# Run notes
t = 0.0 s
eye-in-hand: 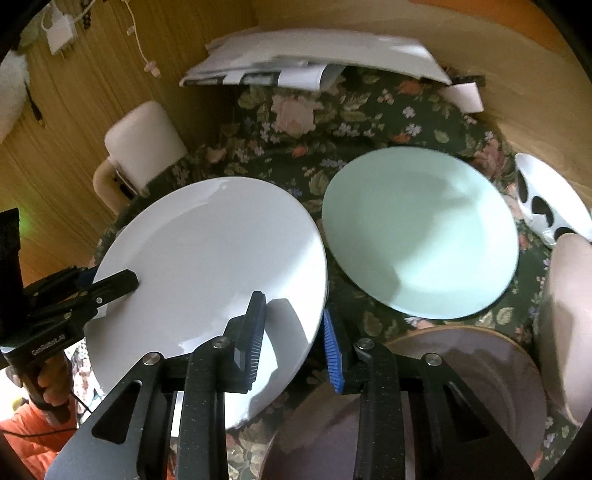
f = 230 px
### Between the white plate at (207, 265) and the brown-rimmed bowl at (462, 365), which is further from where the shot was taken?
The white plate is farther.

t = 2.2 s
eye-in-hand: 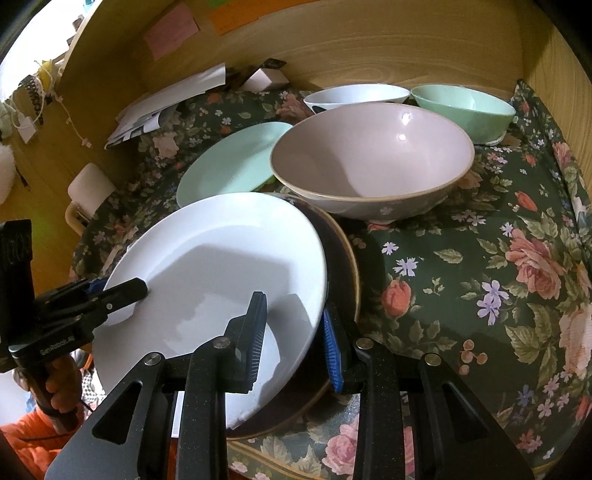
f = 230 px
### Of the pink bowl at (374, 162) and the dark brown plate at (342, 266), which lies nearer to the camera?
The dark brown plate is nearer.

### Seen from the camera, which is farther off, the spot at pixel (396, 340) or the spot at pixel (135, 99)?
It would be the spot at pixel (135, 99).

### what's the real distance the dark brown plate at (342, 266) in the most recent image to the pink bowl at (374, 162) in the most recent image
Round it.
Approximately 13 cm.

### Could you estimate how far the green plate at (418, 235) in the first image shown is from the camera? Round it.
Looks like 17 cm.

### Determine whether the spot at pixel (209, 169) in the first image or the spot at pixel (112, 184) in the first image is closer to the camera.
The spot at pixel (112, 184) in the first image is in front.

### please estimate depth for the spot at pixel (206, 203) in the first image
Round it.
The depth is 17 cm.

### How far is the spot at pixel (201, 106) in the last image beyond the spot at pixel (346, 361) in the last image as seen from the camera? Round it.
Around 22 cm, I think.

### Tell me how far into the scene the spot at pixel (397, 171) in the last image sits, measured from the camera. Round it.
Looks like 18 cm.

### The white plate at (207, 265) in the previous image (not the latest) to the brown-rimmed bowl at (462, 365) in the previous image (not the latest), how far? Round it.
Estimated: 18 cm.

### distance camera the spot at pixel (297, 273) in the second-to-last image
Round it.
Depth: 12 cm.

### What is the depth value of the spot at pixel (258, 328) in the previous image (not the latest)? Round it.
Roughly 9 cm.

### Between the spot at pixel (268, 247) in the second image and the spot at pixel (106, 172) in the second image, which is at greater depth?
The spot at pixel (106, 172) in the second image is further away.

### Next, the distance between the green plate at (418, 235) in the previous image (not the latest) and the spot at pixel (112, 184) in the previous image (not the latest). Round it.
That's roughly 32 cm.

